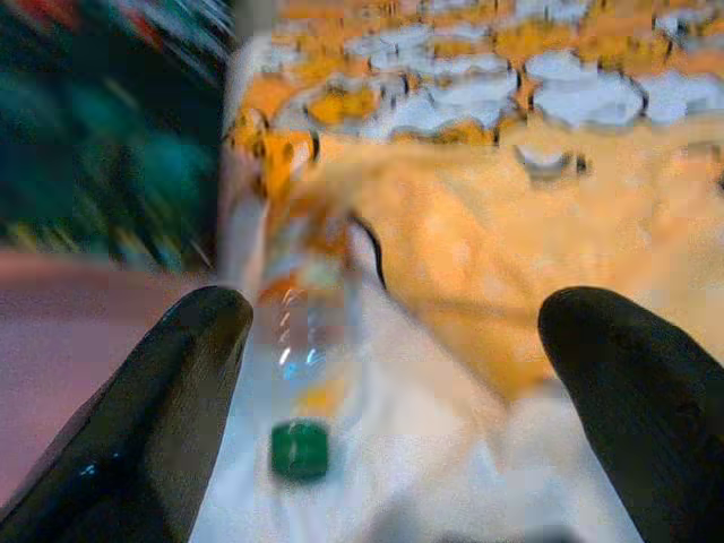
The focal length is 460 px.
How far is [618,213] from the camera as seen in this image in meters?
0.26

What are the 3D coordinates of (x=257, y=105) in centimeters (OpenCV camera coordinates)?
(-14.2, -23.0, 63.9)

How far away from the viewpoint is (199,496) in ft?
0.25

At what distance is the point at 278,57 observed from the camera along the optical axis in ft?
2.76

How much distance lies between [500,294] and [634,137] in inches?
10.60

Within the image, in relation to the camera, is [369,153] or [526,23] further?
[526,23]

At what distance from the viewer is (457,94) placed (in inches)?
21.70

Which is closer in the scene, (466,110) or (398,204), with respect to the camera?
(398,204)

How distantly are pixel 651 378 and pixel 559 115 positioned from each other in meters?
0.46

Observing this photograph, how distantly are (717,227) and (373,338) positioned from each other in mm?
175

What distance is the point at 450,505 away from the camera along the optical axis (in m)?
0.16

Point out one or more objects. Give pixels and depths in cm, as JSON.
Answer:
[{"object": "bottle", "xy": [300, 341], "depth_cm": 26.9}]

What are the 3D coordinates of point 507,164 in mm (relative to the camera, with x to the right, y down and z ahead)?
(112, -81, 350)

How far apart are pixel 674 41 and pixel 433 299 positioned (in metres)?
0.55

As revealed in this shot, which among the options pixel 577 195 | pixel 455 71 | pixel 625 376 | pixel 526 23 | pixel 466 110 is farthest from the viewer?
pixel 526 23

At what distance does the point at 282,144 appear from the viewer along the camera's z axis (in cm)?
44.7

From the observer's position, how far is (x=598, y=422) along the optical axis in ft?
0.28

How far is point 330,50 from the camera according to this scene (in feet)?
2.68
